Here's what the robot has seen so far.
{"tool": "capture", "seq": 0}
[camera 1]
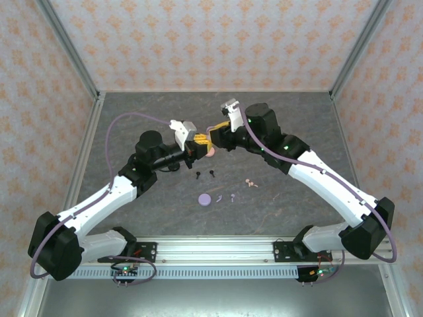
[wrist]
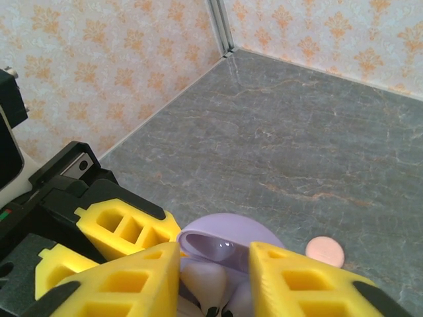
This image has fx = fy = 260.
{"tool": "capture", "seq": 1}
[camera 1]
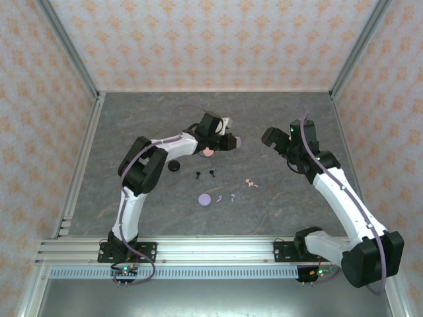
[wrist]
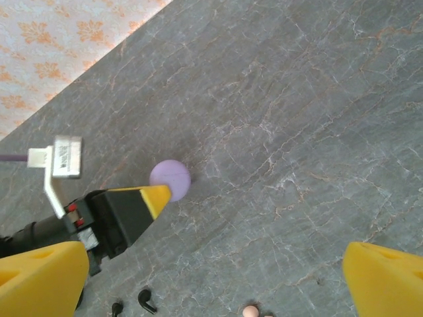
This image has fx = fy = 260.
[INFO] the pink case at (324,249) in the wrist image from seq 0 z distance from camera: 35.1cm
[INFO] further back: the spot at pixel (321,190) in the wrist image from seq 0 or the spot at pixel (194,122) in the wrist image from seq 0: the spot at pixel (194,122) in the wrist image from seq 0
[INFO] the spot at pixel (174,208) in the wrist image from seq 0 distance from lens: 48.8cm
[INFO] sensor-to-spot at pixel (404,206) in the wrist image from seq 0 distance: 37.3cm
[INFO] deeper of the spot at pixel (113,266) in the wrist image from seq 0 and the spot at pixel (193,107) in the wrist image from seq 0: the spot at pixel (193,107) in the wrist image from seq 0
